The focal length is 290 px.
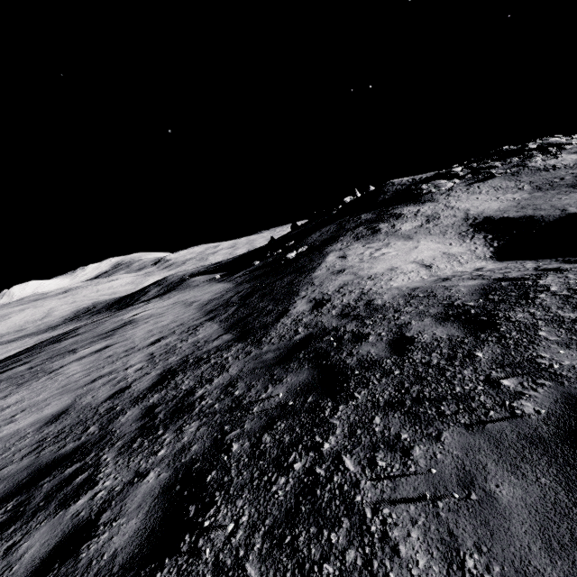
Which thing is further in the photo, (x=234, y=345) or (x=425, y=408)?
(x=234, y=345)

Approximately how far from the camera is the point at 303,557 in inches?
69.1

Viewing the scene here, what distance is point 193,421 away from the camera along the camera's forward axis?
3.95 metres

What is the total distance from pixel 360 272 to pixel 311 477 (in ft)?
26.6

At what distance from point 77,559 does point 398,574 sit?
8.29 feet

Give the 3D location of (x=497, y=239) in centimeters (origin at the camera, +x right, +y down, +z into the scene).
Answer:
(864, -203, 1195)

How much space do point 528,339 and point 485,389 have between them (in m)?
1.07

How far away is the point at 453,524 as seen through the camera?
5.41 feet

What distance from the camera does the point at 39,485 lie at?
360 centimetres

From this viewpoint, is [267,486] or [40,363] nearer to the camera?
[267,486]

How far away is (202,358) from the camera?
6.71m

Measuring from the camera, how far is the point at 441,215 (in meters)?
17.6

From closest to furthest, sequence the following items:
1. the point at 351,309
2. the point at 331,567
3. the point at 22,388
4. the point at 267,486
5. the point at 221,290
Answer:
the point at 331,567, the point at 267,486, the point at 351,309, the point at 22,388, the point at 221,290

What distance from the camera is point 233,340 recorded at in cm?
740

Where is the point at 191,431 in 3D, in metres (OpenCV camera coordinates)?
(-1.24, 1.83, 3.70)

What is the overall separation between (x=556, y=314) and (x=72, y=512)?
580 cm

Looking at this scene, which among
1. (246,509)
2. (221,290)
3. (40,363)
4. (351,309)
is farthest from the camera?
(221,290)

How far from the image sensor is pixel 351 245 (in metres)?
15.9

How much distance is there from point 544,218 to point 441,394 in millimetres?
13562

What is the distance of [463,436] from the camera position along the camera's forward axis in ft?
7.22

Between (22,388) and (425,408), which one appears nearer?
(425,408)

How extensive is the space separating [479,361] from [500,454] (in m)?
1.30

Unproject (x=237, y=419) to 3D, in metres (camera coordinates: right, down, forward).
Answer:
(-0.63, 1.63, 3.59)
